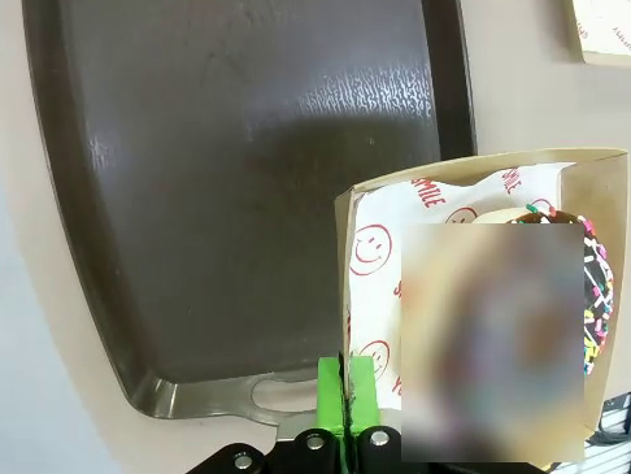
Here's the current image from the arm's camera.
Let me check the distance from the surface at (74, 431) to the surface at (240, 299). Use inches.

approx 9.2in

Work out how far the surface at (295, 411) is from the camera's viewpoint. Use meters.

0.364m, roughly.

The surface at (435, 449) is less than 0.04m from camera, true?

Nope.

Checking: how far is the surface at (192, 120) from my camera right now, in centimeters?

Close to 30.4cm.

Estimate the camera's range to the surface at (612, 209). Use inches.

About 6.5in.

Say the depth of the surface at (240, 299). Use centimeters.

About 34.6cm.

